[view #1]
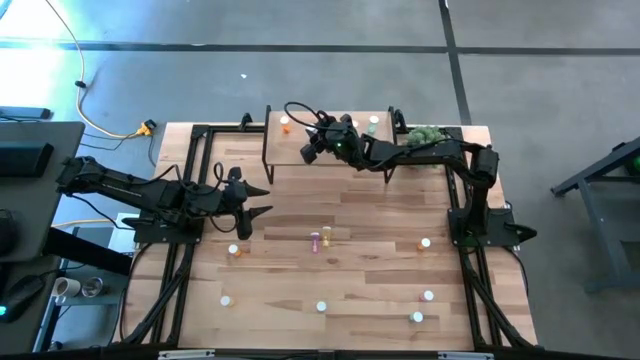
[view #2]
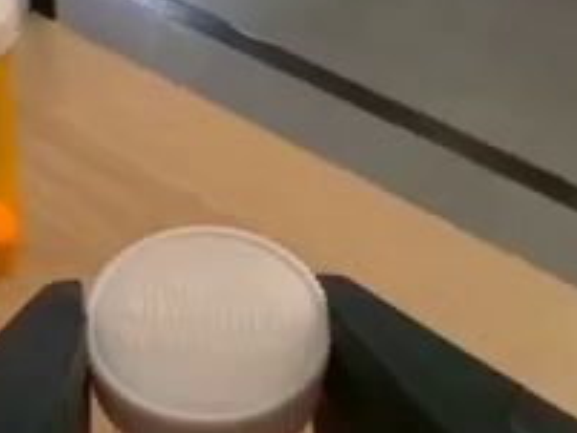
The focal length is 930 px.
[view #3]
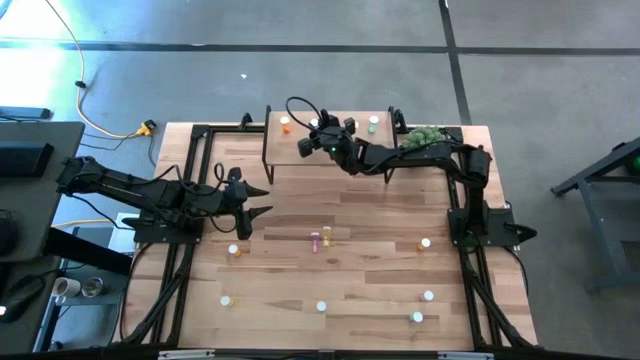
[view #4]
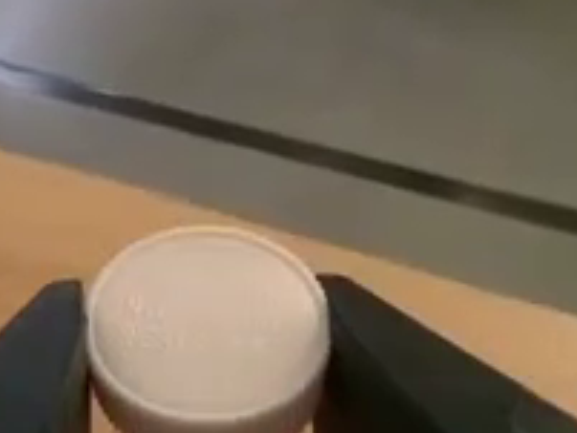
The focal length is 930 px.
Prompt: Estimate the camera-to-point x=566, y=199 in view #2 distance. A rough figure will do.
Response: Approx. 71 inches.

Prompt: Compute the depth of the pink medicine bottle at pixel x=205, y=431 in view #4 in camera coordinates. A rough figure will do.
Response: Approx. 3 inches.

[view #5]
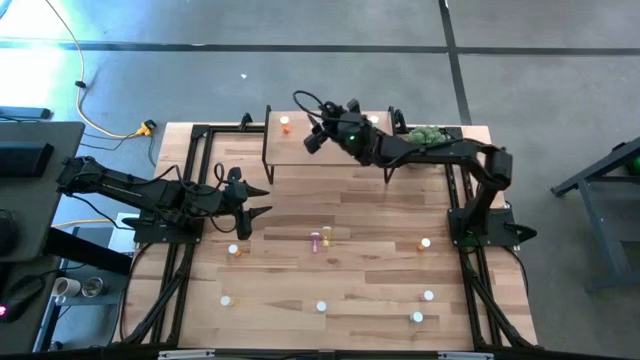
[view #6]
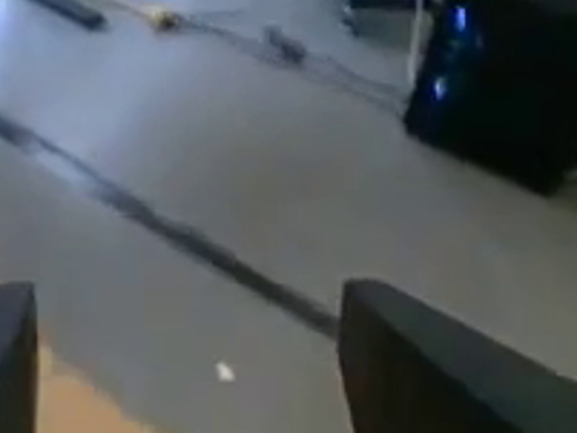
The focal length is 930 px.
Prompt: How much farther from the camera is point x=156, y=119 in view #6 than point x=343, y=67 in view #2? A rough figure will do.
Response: 21 inches.

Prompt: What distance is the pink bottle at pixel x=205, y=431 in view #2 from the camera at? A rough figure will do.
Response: Approx. 3 inches.

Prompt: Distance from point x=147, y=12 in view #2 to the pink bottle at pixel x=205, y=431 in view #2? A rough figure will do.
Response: Approx. 84 inches.

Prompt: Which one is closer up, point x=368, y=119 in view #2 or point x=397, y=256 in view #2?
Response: Point x=397, y=256 in view #2.

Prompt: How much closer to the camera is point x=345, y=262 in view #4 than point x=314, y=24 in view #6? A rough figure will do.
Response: 128 inches.

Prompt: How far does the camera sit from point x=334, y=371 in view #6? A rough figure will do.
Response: Approx. 74 inches.

